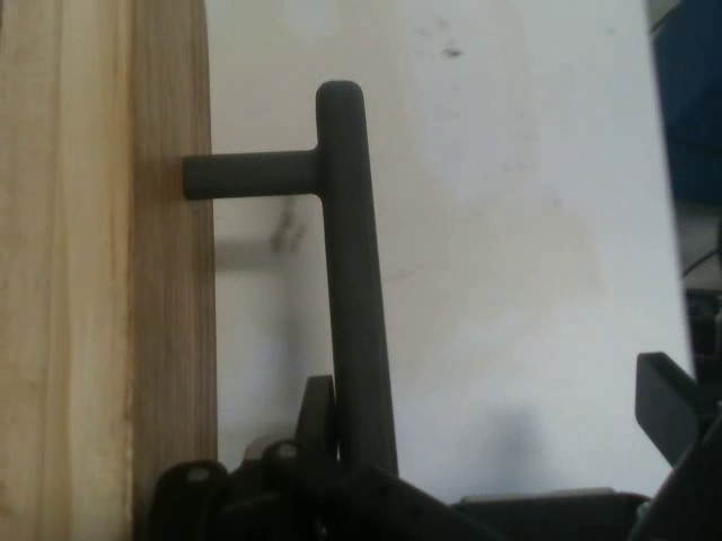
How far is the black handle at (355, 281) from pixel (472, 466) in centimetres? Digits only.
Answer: 11.7
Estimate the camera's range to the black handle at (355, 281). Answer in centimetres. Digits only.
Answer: 16.8
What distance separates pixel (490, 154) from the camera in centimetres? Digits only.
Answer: 28.5
